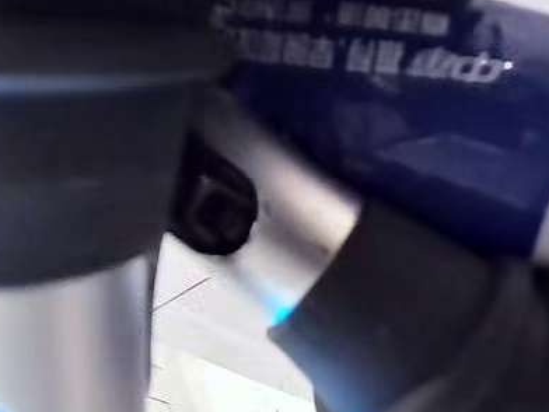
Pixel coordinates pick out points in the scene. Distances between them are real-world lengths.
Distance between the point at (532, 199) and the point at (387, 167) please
2.4 cm.

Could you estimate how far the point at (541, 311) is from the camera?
6.4 cm.

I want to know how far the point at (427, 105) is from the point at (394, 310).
3.3 cm.

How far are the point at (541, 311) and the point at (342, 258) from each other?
3.1 cm.

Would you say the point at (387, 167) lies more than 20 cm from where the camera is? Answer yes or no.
No.

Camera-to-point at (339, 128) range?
7.0 cm.

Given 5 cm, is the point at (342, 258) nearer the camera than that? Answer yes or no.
No.

